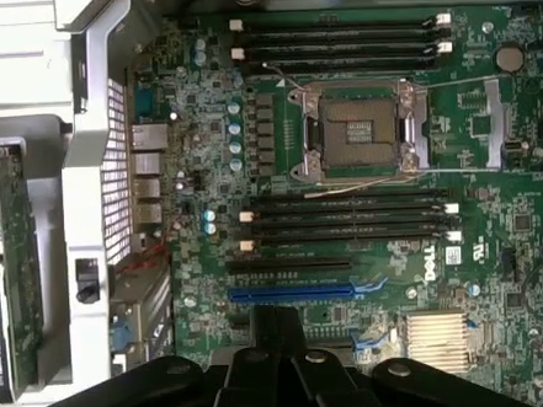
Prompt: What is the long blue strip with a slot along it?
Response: It is an expansion card slot.

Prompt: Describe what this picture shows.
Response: A view from above of the inside of an open computer, with a green circuit board and a black gripper at the bottom edge.

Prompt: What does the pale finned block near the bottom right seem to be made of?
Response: It seems to be made of metal.

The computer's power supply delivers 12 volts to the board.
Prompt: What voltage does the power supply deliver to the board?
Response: 12 volts.

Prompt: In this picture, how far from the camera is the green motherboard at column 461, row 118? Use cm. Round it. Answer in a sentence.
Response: Measured from the camera, the green motherboard at column 461, row 118 is 36 centimeters away.

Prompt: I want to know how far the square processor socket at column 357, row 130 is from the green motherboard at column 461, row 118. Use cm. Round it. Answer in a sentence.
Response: A string stretched from the square processor socket at column 357, row 130 to the green motherboard at column 461, row 118 would measure 8 centimeters.

